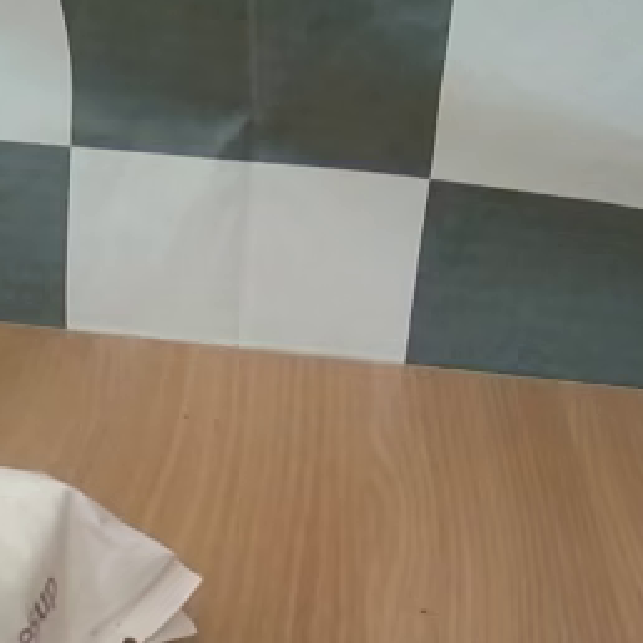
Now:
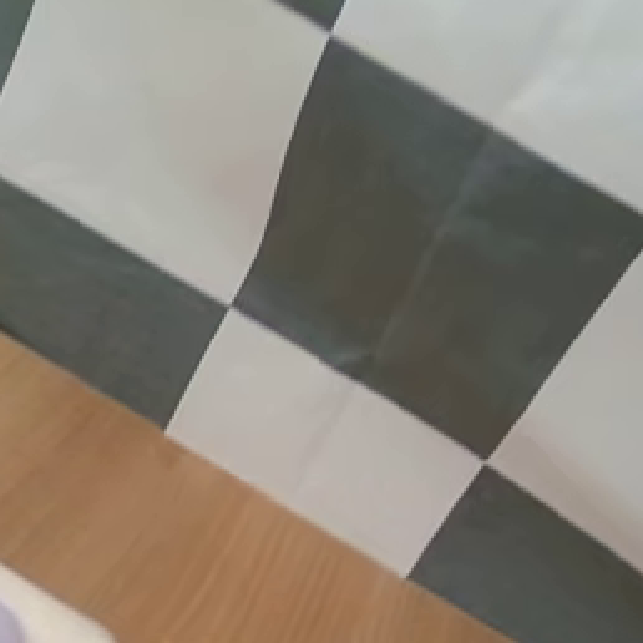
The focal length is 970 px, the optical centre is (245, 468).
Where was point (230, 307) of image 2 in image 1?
[72, 146]
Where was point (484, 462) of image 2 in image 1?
[429, 179]
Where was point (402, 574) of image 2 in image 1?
[399, 360]
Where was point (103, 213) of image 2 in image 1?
out of view
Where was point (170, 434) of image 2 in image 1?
[73, 327]
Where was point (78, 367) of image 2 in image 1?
out of view
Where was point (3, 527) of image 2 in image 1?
out of view
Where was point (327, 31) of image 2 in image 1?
out of view
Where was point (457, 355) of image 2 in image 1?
[339, 52]
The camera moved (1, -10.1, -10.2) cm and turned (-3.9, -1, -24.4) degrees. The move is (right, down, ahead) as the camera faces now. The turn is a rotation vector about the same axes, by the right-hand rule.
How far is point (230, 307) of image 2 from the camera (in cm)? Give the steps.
In image 1: (72, 146)
Lens distortion: small
Corrected for the turn = (72, 146) rotated by (3.9, 1, 24.4) degrees = (251, 33)
Disparity in y = 33 − 307 = -274 px
Pixels from centre = 33 − 468 = -435 px
Depth = (focal length × move down − pixels from centre × move ahead) ÷ disparity = (970 × (-10.1) − (-435) × (-10.2)) ÷ (-274) = (-9797 − 4437) ÷ (-274) = -14234 ÷ (-274) = 51.9 cm
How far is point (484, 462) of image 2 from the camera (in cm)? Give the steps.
In image 1: (429, 179)
Lens distortion: small
Corrected for the turn = (429, 179) rotated by (3.9, 1, 24.4) degrees = (570, 215)
Disparity in y = 215 − 462 = -247 px
Pixels from centre = 215 − 468 = -253 px
Depth = (focal length × move down − pixels from centre × move ahead) ÷ disparity = (970 × (-10.1) − (-253) × (-10.2)) ÷ (-247) = (-9797 − 2580.6) ÷ (-247) = -12377.6 ÷ (-247) = 50.1 cm
